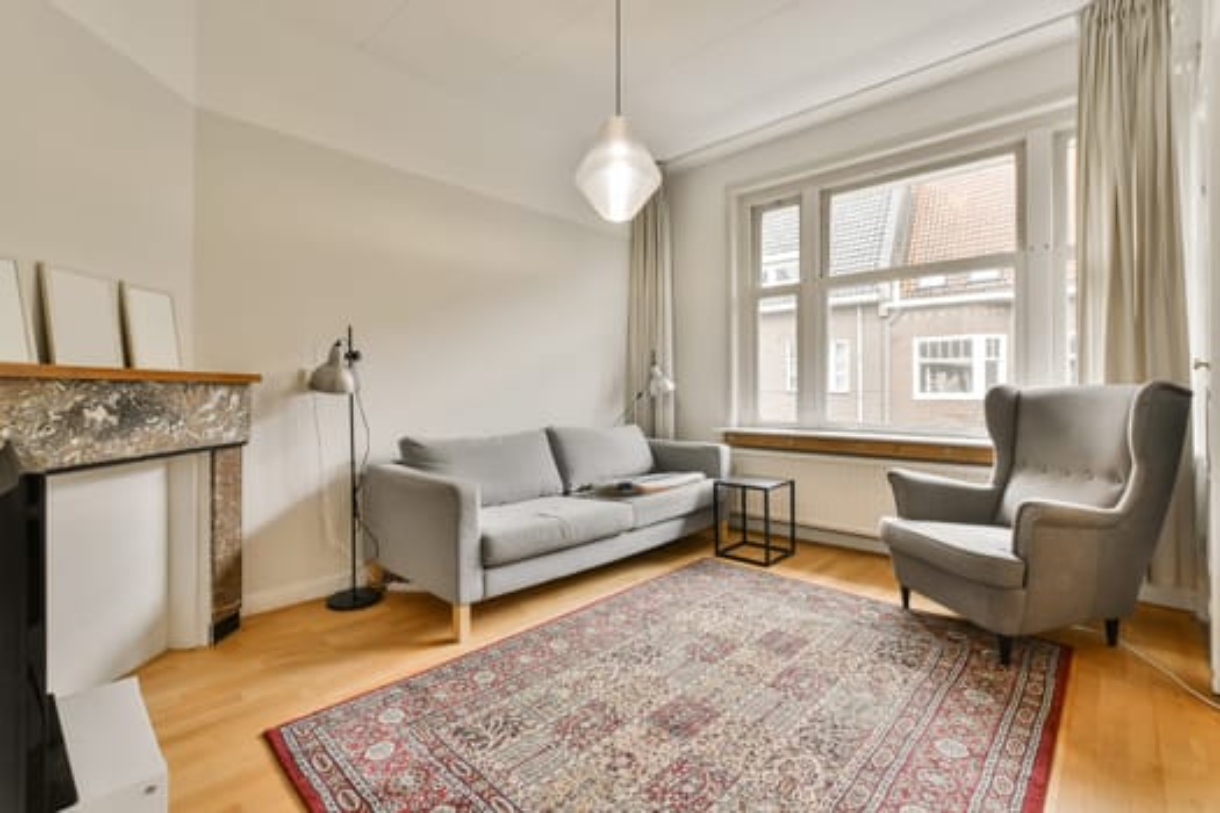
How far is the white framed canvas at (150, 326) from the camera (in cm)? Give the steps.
Endpoints: (145, 287), (154, 370)
True size ≈ 32.9 cm
Size in pixels = sqrt((154 - 145)^2 + (370 - 287)^2) = 83 px
Focal length ≈ 560 px
Distance = focal length * true size / size in pixels = 560 * 32.9 / 83 = 222.0 cm
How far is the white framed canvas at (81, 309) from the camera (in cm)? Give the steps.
Endpoints: (77, 271), (77, 366)
True size ≈ 33.1 cm
Size in pixels = 366 - 271 = 95 px
Distance = focal length * true size / size in pixels = 560 * 33.1 / 95 = 195.1 cm
